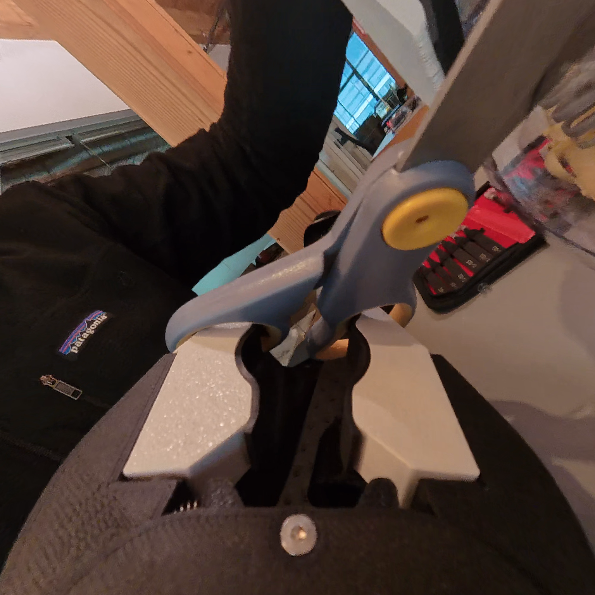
- I'm trying to figure out how much farther back the point at x=246, y=398 is than the point at x=519, y=548. Any idea? Give it in millimetres. Leave out the unit.
= 28
- I'm trying to figure out how much farther back the point at x=91, y=68 is than the point at x=408, y=425. Any idea? Give it in millimetres. Leave out the unit.
= 746
- I'm trying to figure out how much farther back the point at x=133, y=41 is than the point at x=444, y=229. Any idea? Give it in millimetres. Leave out the unit.
= 675
- Estimate the distance between the camera and the point at x=488, y=438. Give it in millimetres. Leave out the unit.
= 66
- What is the true 3D distance from the point at x=246, y=398 to the point at x=519, y=548? Give it in millimetres. Leave out the unit.
= 59
- Report the point-to-point distance between the point at x=444, y=229 and the point at x=488, y=438. Give it in millimetres. Leave out the unit.
= 48
- I want to know how far the point at x=408, y=425 is from the point at x=133, y=41. Give it in millimetres. Leave out the unit.
= 982
